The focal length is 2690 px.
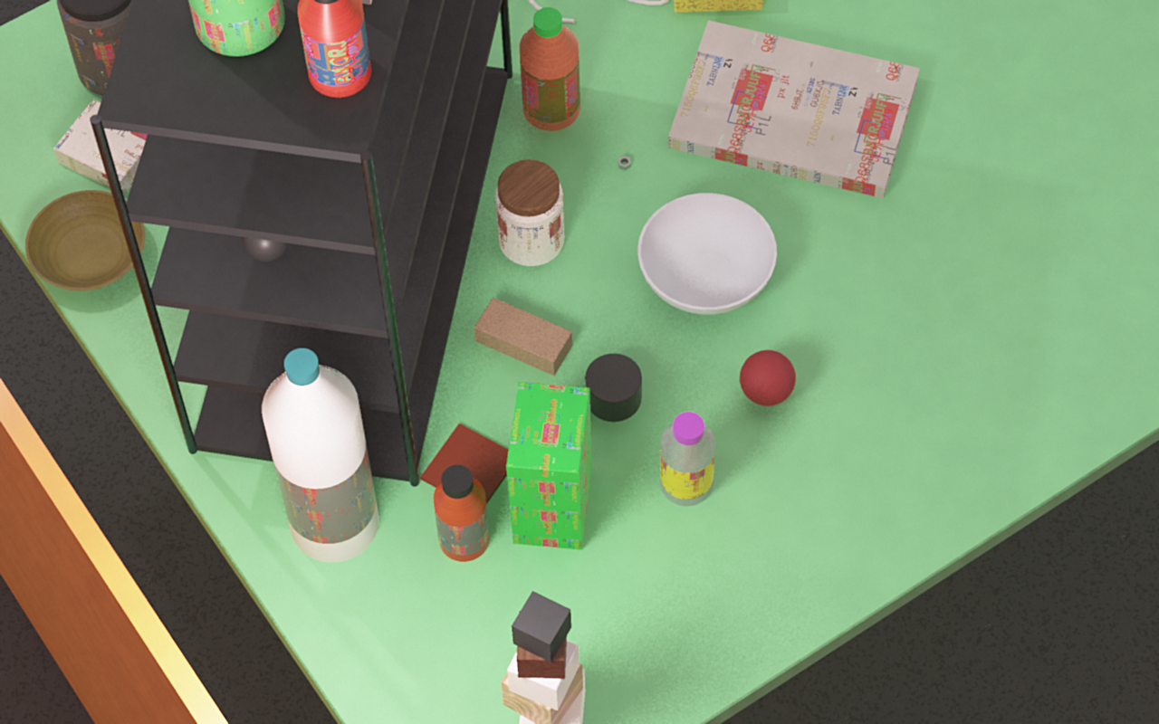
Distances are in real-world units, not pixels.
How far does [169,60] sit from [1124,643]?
173.1 centimetres

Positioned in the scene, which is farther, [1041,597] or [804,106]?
[1041,597]

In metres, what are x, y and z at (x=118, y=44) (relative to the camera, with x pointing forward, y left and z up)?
(2.843, 0.487, 0.335)

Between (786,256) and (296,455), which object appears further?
(786,256)

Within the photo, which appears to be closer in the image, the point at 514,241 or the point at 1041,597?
the point at 514,241

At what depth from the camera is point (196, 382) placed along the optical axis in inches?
101.34

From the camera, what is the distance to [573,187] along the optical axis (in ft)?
9.358

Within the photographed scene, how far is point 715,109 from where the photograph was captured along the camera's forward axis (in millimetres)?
2876

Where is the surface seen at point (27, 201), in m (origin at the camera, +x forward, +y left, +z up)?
(2.855, 0.586, 0.171)

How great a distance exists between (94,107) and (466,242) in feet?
1.428

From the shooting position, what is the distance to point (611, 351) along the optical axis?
274.9 centimetres

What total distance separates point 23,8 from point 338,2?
2017 millimetres

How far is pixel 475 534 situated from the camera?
258.9 cm

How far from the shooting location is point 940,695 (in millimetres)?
3442

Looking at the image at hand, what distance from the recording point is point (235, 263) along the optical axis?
2466 mm

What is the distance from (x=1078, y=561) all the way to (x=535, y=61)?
1171 mm

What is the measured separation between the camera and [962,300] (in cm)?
277.3

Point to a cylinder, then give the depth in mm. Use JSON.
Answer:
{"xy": [614, 386], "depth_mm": 2680}
